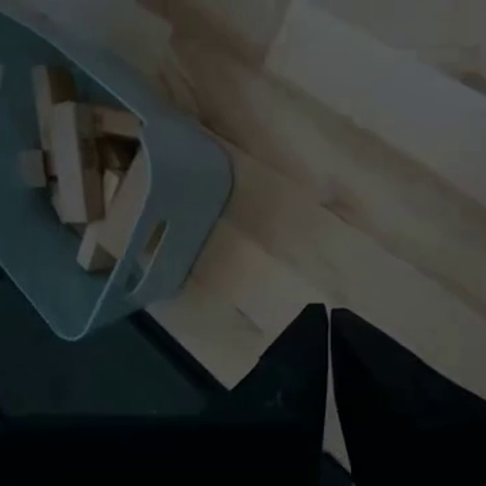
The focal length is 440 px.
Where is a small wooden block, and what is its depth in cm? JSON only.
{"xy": [33, 170], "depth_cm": 30.2}
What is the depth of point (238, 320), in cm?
29.8
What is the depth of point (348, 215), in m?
0.251
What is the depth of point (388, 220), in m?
0.241
